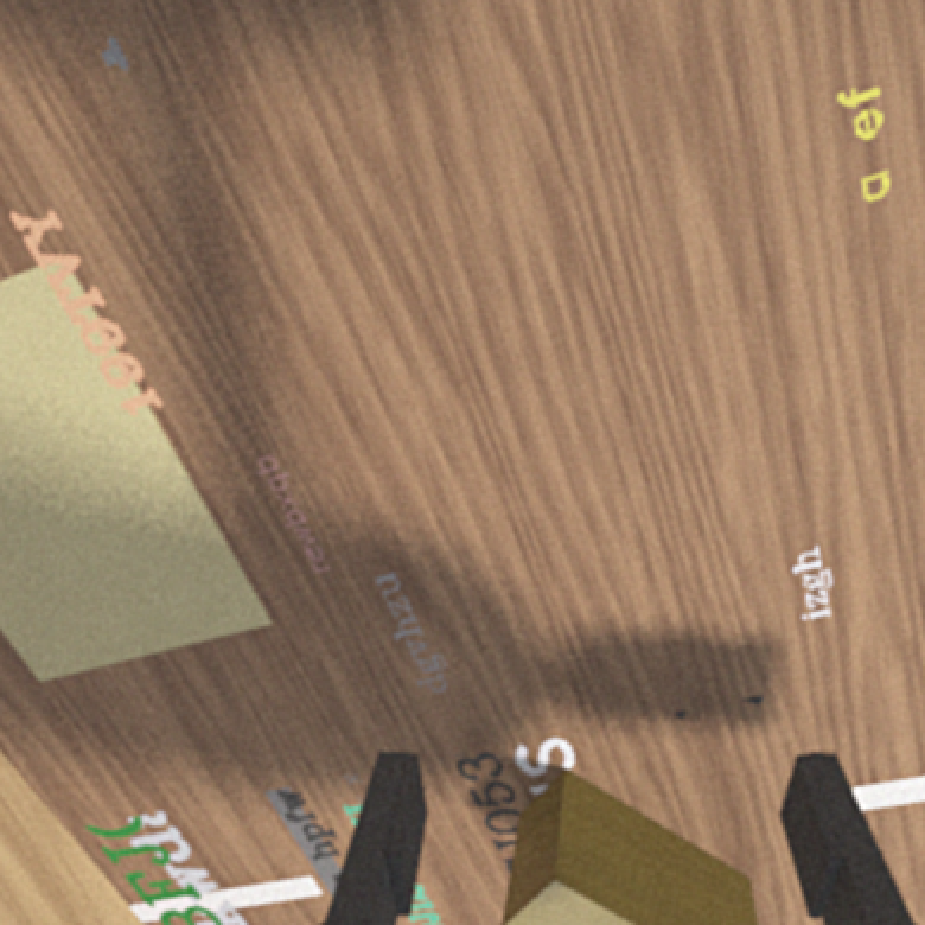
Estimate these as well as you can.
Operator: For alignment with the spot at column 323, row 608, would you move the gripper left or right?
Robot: left
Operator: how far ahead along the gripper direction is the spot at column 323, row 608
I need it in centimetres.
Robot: 4.0 centimetres
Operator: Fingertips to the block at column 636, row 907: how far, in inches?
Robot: 1.6 inches
